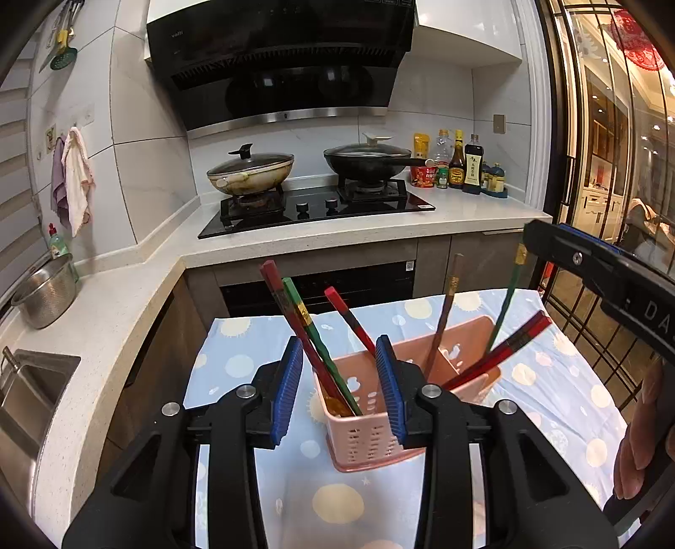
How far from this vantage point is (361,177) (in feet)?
2.81

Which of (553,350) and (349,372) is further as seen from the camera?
(553,350)

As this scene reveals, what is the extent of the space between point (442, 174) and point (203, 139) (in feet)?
3.61

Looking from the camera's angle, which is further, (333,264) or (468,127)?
(468,127)

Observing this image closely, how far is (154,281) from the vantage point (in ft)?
1.65

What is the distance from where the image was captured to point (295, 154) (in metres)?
1.07

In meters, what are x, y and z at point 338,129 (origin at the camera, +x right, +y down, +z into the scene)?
(0.002, -0.651, 1.044)

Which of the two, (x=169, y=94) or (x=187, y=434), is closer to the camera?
(x=187, y=434)

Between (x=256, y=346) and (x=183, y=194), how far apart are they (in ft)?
2.81

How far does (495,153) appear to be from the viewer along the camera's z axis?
39.74 inches

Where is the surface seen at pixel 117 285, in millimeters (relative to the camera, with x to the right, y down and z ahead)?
(-577, 29, 499)

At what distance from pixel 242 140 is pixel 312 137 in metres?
0.32

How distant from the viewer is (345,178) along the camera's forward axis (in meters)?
0.90

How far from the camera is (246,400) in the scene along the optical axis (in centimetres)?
7.5

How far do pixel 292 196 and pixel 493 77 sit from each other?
1.15m

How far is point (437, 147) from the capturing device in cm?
110.4

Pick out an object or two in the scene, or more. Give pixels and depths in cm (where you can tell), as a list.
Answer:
- cloth-covered tabletop (337, 501)
- pink basket (371, 443): 19.4 cm

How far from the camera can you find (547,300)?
35.48 inches
